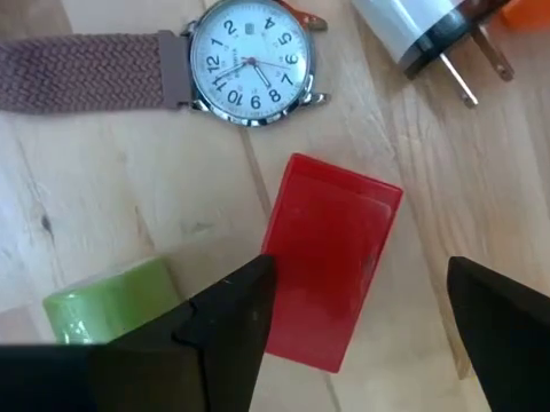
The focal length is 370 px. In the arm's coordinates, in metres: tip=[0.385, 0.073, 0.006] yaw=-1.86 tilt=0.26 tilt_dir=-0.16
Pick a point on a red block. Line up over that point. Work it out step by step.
Red block: at (330, 275)
Spot straight below the gripper: (363, 270)
Error right in the picture ≈ -0.010 m
Error up in the picture ≈ -0.002 m
Picture right, in the arm's axes = (cos(yaw), sin(yaw)) = (cos(-1.86), sin(-1.86)) = (-0.285, -0.958)
Picture up, in the arm's axes = (-sin(yaw), cos(yaw)) = (0.958, -0.285)
Move = error right × picture right + error up × picture up = -0.010 × (-0.285, -0.958) + (-0.002) × (0.958, -0.285) = (0.001, 0.010) m
Target = tip + move = (0.385, 0.073) + (0.001, 0.010) = (0.386, 0.083) m
Distance to move = √(0.001² + 0.010²) = 0.010 m
Lined up before the move (within 0.02 m)? 0.010 < 0.02, so yes
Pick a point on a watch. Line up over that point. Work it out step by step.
Watch: at (246, 70)
Spot straight below the gripper: (363, 270)
Error right in the picture ≈ -0.035 m
Error up in the picture ≈ 0.059 m
Picture right, in the arm's axes = (cos(yaw), sin(yaw)) = (cos(-1.86), sin(-1.86)) = (-0.285, -0.958)
Picture up, in the arm's axes = (-sin(yaw), cos(yaw)) = (0.958, -0.285)
Move = error right × picture right + error up × picture up = -0.035 × (-0.285, -0.958) + 0.059 × (0.958, -0.285) = (0.066, 0.017) m
Target = tip + move = (0.385, 0.073) + (0.066, 0.017) = (0.451, 0.090) m
Distance to move = √(0.066² + 0.017²) = 0.068 m
Lined up before the move (within 0.02 m)? 0.068 ≥ 0.02, so no
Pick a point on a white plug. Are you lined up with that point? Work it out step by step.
White plug: at (418, 33)
Spot straight below the gripper: (363, 270)
Error right in the picture ≈ 0.012 m
Error up in the picture ≈ 0.063 m
Picture right, in the arm's axes = (cos(yaw), sin(yaw)) = (cos(-1.86), sin(-1.86)) = (-0.285, -0.958)
Picture up, in the arm's axes = (-sin(yaw), cos(yaw)) = (0.958, -0.285)
Move = error right × picture right + error up × picture up = 0.012 × (-0.285, -0.958) + 0.063 × (0.958, -0.285) = (0.057, -0.029) m
Target = tip + move = (0.385, 0.073) + (0.057, -0.029) = (0.442, 0.044) m
Distance to move = √(0.057² + (-0.029)²) = 0.064 m
Lined up (within 0.02 m)? 0.064 ≥ 0.02, so no
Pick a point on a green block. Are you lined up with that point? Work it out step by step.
Green block: at (109, 303)
Spot straight below the gripper: (363, 270)
Error right in the picture ≈ -0.071 m
Error up in the picture ≈ -0.008 m
Picture right, in the arm's axes = (cos(yaw), sin(yaw)) = (cos(-1.86), sin(-1.86)) = (-0.285, -0.958)
Picture up, in the arm's axes = (-sin(yaw), cos(yaw)) = (0.958, -0.285)
Move = error right × picture right + error up × picture up = -0.071 × (-0.285, -0.958) + (-0.008) × (0.958, -0.285) = (0.013, 0.070) m
Target = tip + move = (0.385, 0.073) + (0.013, 0.070) = (0.398, 0.143) m
Distance to move = √(0.013² + 0.070²) = 0.071 m
Lined up (within 0.02 m)? 0.071 ≥ 0.02, so no
